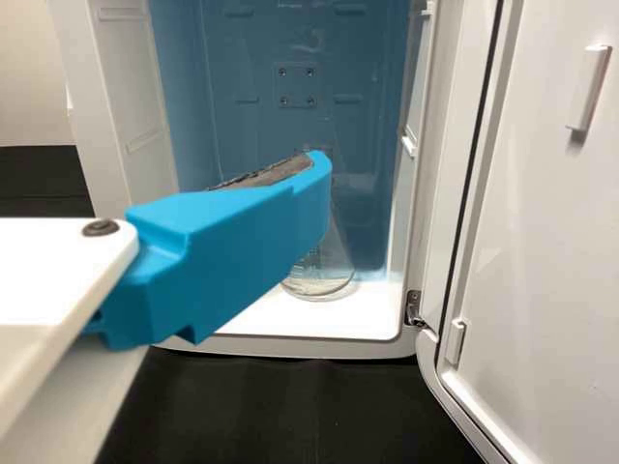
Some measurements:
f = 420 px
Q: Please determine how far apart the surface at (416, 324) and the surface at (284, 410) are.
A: roughly 128 millimeters
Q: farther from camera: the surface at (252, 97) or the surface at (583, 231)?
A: the surface at (252, 97)
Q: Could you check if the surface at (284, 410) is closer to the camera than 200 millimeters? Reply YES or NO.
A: NO
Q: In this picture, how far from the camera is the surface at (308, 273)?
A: roughly 451 millimeters
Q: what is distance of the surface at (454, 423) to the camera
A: roughly 330 millimeters
